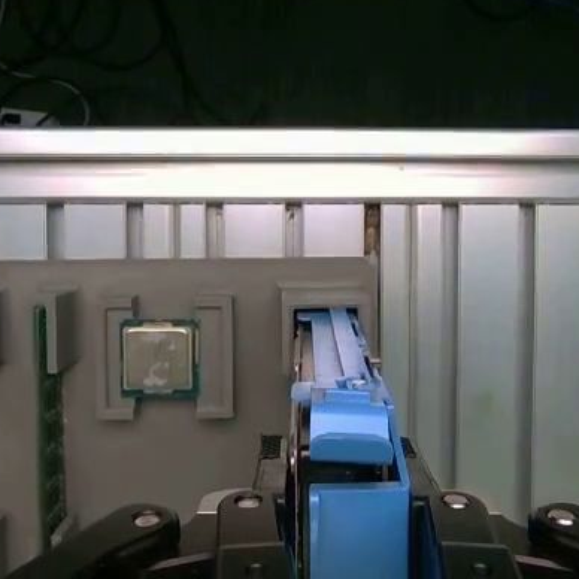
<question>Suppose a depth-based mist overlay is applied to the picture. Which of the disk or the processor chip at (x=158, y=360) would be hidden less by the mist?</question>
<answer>The disk</answer>
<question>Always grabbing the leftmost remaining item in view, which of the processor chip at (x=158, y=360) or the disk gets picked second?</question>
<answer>The disk</answer>
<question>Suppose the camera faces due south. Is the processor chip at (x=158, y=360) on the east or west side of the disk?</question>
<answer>East</answer>
